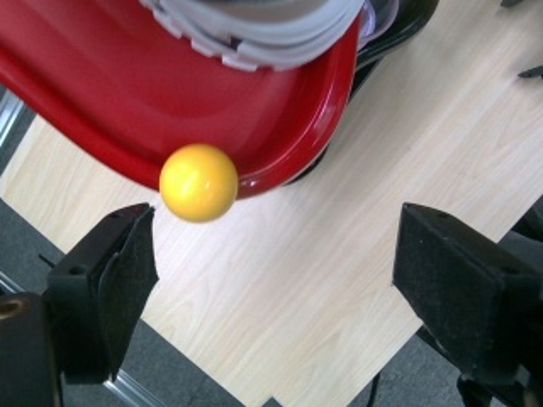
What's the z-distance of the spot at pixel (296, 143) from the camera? About 16.5 centimetres.
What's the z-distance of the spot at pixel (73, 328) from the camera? About 6.6 centimetres.
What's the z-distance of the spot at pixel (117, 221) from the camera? About 8.7 centimetres.
